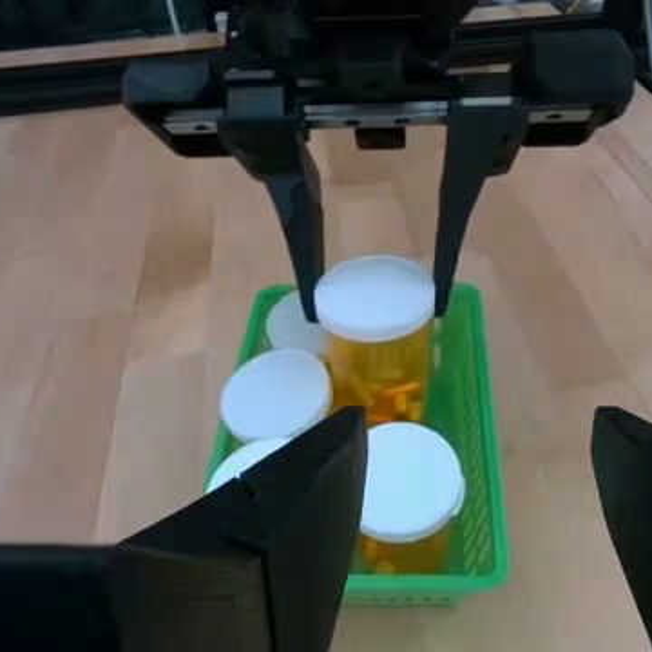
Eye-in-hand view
Determine the physical width of the white cap @ (375, 290). Report lengths in meters.
0.044
I'd like to know the distance between the white cap @ (375, 290) and the green basket @ (435, 589). Report lengths in meters.
0.108
